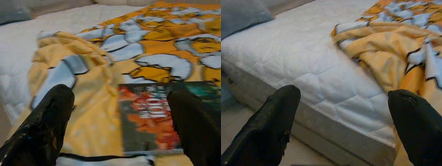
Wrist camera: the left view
<question>How far is the spot at pixel [138, 45] located from the book seen at [152, 117] (m)? Roughly is fine.</question>
<answer>Around 0.30 m.</answer>
<question>Can you measure the spot at pixel [30, 74] to the spot at pixel [110, 21] (m)? Roughly is fine.</question>
<answer>I'd say 0.58 m.</answer>
<question>Taking 0.6 m as the threshold, is the book seen at [152, 117] beyond it from the camera? Answer yes or no.</question>
<answer>No</answer>
<question>Estimate how far from the lens the spot at pixel [79, 84] is. In m, please. Roughly is fine.</question>
<answer>Around 0.28 m.</answer>
